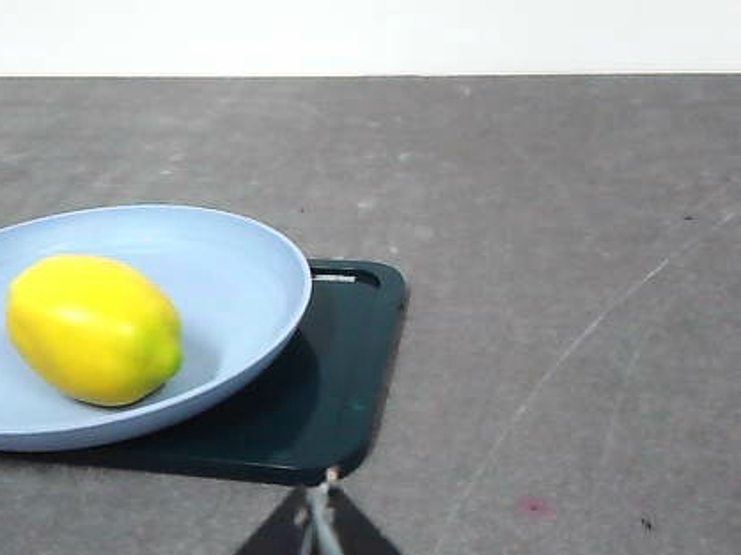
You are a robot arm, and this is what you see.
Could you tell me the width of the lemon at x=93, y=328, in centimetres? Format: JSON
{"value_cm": 7.2}
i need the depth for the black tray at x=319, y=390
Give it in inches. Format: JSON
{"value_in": 13.4}
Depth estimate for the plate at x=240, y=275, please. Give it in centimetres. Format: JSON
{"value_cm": 40.2}
